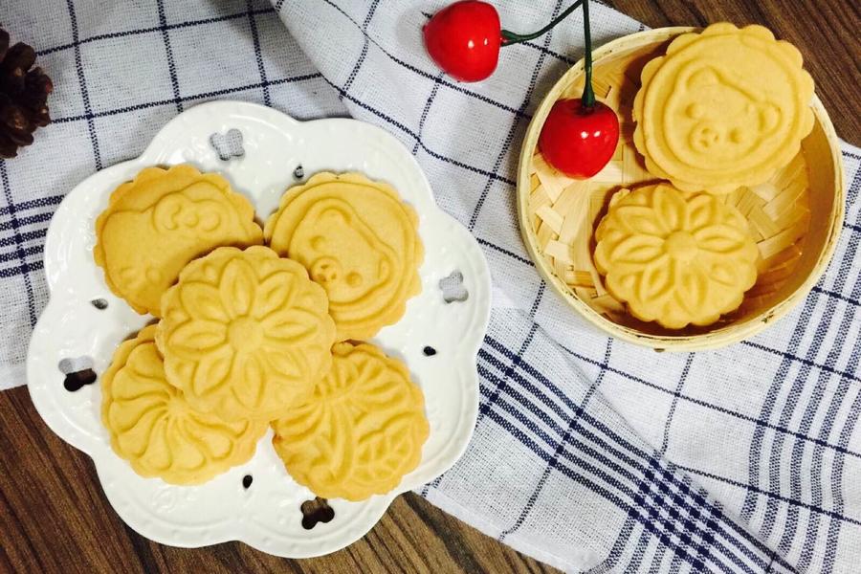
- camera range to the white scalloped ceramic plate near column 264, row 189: 47.4 centimeters
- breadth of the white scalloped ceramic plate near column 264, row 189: 16.9 centimeters
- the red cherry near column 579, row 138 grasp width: 3.1 centimeters
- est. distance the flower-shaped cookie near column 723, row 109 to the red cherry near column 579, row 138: 5.8 centimeters
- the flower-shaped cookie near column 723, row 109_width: 7.0 centimeters
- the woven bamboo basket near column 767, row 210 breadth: 13.1 centimeters
